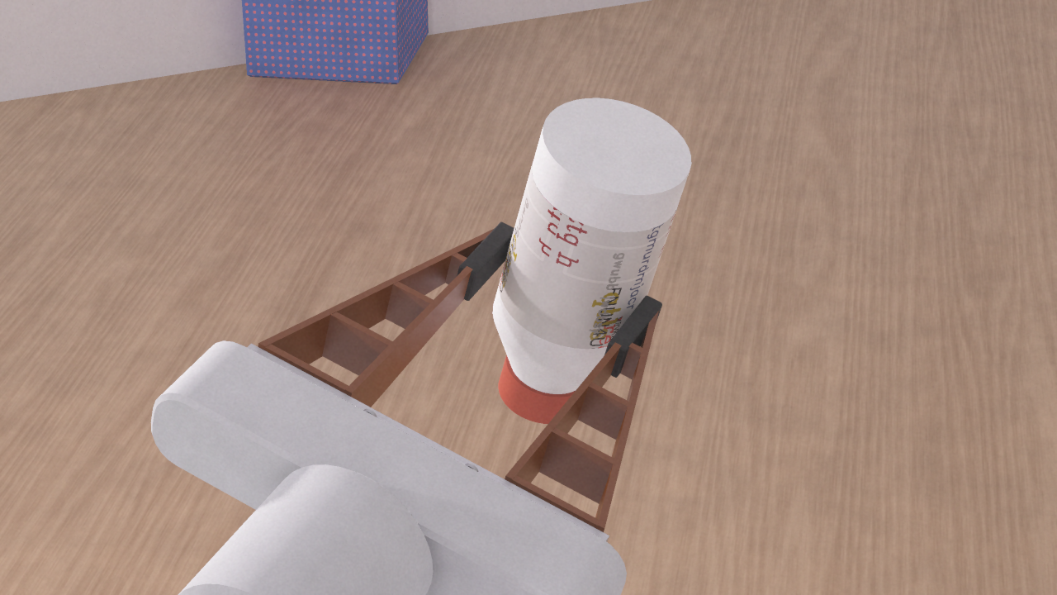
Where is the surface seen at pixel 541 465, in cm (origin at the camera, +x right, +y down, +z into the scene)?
(0.4, 5.0, 64.3)

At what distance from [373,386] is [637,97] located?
2.55 meters

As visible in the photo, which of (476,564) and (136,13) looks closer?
(476,564)

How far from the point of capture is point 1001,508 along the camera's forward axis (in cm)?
215.2

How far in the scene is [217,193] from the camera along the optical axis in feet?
9.39

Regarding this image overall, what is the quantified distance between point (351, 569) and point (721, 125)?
2.55 m

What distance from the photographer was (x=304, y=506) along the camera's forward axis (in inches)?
22.43

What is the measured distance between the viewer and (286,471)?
599 millimetres

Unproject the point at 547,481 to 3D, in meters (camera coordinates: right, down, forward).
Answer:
(0.019, 0.189, 2.205)

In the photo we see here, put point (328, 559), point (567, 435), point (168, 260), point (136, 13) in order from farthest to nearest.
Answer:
point (136, 13) > point (168, 260) > point (567, 435) > point (328, 559)

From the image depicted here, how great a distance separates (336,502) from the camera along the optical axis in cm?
57.1

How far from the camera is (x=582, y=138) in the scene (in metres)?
0.67

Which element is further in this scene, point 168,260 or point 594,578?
point 168,260

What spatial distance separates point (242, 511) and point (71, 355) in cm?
40.9

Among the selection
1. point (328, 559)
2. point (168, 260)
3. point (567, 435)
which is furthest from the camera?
point (168, 260)

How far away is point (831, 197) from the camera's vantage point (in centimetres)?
283.8

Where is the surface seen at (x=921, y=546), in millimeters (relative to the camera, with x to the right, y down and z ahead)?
(385, 243, 2091)

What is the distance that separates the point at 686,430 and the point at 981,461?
1.019 feet

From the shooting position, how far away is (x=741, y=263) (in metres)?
2.66

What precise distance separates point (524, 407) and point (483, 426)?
1.58 metres

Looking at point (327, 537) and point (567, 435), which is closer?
point (327, 537)

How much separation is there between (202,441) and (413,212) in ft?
7.22

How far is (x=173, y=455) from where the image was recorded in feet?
2.03
